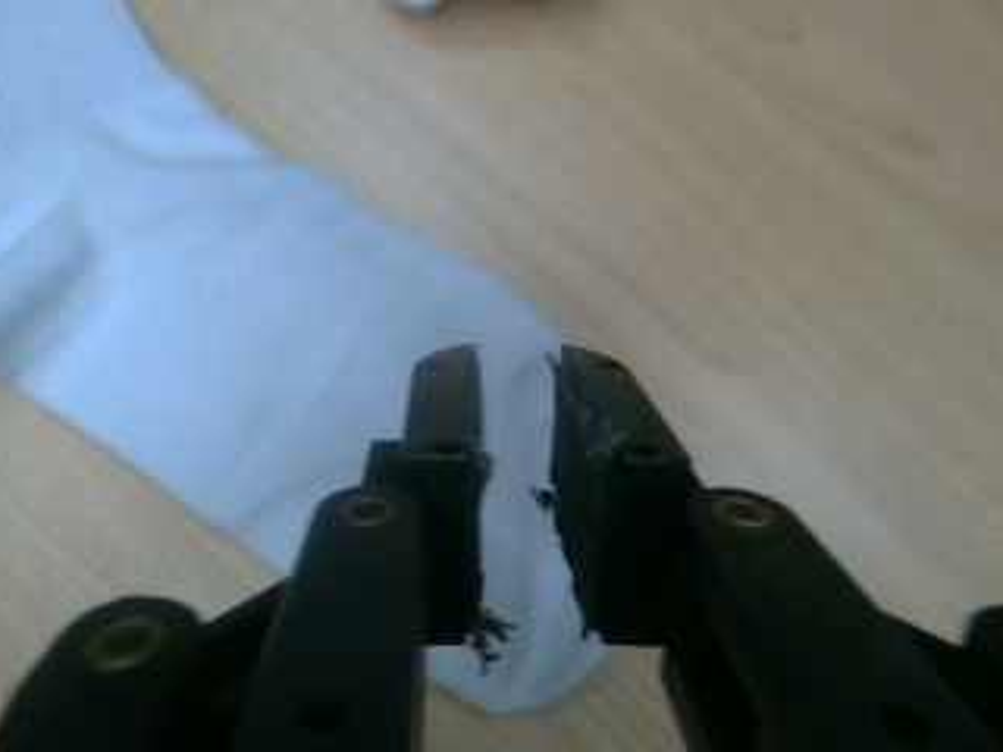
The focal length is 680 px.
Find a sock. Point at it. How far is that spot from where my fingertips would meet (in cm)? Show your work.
Where the fingertips would meet: pixel (501, 415), depth: about 11.2 cm
Sock: pixel (126, 261), depth: about 16.0 cm
Ahead = object depth - fingertip depth = 16.0 - 11.2 = 4.8 cm
Right of the fingertips: about -8.4 cm
Down from the fingertips: about -3.3 cm
Distance = sqrt(ahead^2 + right^2 + down^2) = sqrt(4.8^2 + (-8.4)^2 + (-3.3)^2) = 10.2 cm
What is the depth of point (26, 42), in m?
0.168
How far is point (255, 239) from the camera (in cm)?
16.5
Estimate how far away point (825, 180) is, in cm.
18.9
